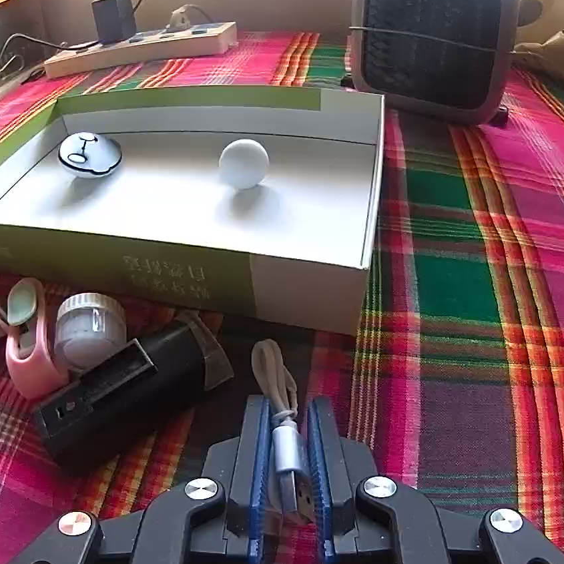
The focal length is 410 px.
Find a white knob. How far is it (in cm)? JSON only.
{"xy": [243, 163], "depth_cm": 19.7}
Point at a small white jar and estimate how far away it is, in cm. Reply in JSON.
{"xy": [90, 328], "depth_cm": 12.7}
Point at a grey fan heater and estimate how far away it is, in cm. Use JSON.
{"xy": [434, 31], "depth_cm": 21.7}
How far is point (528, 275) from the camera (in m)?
0.169
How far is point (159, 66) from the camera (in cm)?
38.1
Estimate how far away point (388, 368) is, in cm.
14.2
